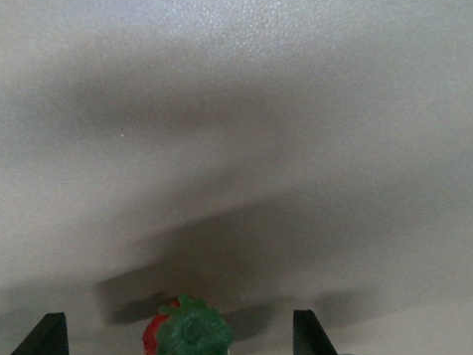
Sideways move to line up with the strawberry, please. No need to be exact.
right: 4 mm
